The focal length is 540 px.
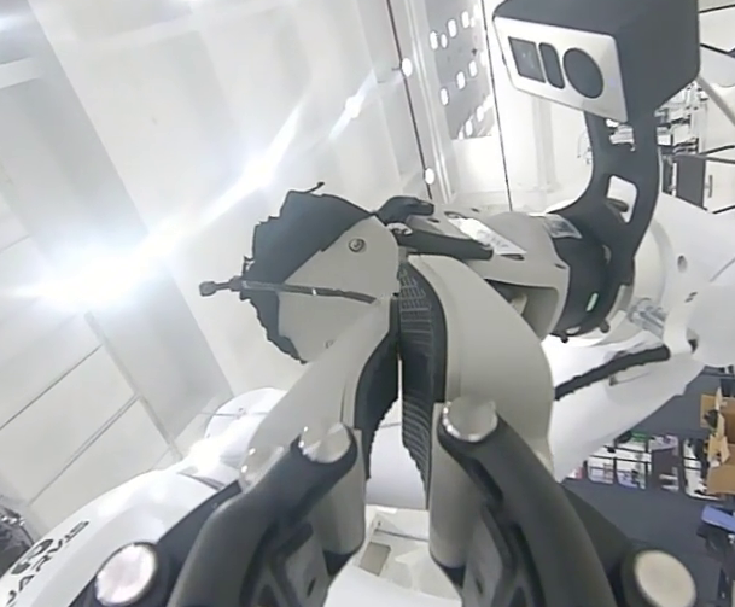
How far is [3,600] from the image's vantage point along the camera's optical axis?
410mm

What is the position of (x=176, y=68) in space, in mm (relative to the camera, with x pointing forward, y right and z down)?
(4964, -1728, -2169)

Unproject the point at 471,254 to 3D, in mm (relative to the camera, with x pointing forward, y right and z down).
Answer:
(194, 39, -18)

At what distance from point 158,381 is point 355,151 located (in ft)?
11.684

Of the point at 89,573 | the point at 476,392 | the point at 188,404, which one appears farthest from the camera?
the point at 188,404

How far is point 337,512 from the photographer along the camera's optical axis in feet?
0.276

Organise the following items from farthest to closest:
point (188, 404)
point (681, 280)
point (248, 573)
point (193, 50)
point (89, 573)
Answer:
point (188, 404) > point (193, 50) > point (89, 573) > point (681, 280) > point (248, 573)

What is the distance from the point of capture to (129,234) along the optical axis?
5.057 m

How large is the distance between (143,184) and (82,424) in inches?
89.52

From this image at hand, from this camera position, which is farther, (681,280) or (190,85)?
(190,85)

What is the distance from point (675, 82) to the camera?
161mm

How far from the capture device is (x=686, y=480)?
14.492 feet

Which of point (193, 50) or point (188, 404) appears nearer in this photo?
point (193, 50)

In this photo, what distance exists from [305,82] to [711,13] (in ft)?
13.476

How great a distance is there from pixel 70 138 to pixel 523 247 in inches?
204.14

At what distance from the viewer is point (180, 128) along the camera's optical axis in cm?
508.9

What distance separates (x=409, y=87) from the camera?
7.160 metres

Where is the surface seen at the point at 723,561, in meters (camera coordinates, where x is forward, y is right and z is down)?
(4.176, 2.856, 2.054)

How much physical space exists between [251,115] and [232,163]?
1.788ft

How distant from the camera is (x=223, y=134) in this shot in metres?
5.426

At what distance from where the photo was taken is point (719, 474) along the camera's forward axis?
13.529 feet

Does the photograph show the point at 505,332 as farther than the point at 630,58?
No

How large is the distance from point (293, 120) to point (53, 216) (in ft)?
8.518
